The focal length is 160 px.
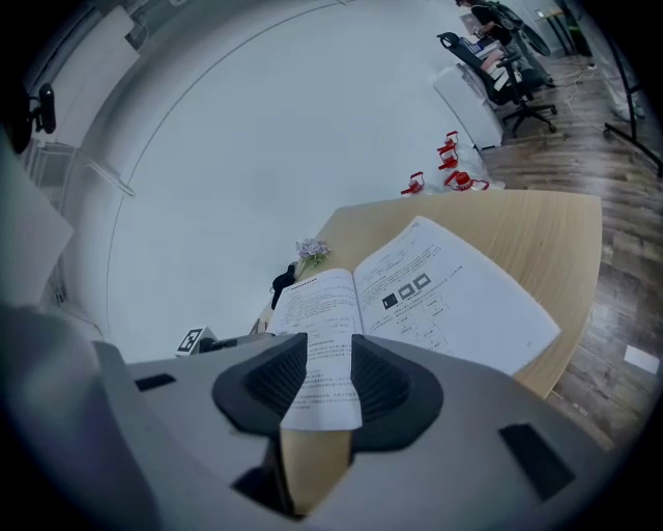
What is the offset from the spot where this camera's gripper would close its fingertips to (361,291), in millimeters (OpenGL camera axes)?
(57, -3, -163)

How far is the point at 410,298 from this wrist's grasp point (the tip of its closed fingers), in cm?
12.8

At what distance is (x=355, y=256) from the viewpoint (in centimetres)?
39.5

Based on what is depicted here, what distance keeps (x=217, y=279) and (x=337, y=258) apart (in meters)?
0.860

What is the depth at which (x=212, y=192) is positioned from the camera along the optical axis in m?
0.752

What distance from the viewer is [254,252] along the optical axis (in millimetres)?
898

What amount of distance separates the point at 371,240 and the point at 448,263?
0.734ft

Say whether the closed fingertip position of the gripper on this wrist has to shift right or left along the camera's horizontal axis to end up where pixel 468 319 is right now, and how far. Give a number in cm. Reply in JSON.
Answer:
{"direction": "right", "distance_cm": 13.7}

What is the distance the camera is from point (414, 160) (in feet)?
3.240

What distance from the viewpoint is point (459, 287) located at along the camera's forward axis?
5.58 inches

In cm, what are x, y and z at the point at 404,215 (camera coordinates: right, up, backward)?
(15.9, 9.9, -32.2)

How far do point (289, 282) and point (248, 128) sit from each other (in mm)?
948

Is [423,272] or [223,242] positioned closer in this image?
[423,272]

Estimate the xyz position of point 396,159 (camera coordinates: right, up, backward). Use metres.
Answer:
(0.454, 0.714, -0.957)

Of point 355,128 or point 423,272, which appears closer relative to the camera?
point 423,272

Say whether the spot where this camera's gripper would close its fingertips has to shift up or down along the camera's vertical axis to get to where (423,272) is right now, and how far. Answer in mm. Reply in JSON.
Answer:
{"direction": "up", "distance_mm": 37}

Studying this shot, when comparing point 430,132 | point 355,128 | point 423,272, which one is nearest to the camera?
point 423,272

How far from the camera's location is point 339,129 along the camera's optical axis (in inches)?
32.67

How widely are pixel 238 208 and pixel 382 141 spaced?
3.412ft

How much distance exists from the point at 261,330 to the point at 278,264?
1.411 feet

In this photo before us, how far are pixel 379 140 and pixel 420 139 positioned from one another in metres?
0.387

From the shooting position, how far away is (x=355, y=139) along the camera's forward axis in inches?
34.22

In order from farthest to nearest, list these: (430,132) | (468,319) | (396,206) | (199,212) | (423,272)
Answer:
(430,132)
(199,212)
(396,206)
(423,272)
(468,319)

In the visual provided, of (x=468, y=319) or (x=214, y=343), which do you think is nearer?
(x=468, y=319)

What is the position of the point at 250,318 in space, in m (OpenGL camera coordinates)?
(-0.574, -0.413, -0.986)

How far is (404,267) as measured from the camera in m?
0.220

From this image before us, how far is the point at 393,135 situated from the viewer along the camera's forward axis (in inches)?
35.76
